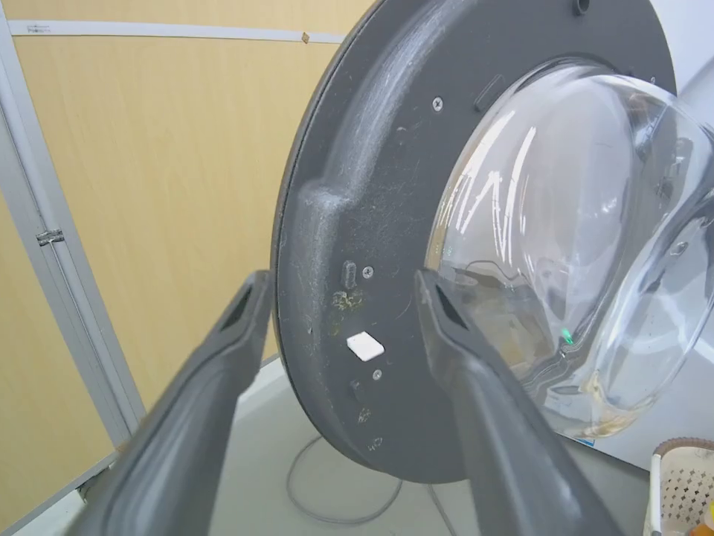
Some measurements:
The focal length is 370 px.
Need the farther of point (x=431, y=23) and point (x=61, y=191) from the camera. I think point (x=61, y=191).
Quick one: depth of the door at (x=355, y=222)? Somewhere near 20.9 cm.
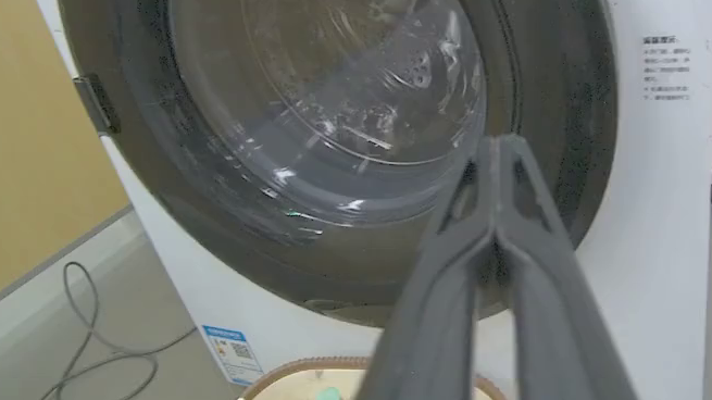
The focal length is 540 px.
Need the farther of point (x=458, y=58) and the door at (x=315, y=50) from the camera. I think the door at (x=315, y=50).
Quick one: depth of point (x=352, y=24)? Somewhere near 45.5 cm.
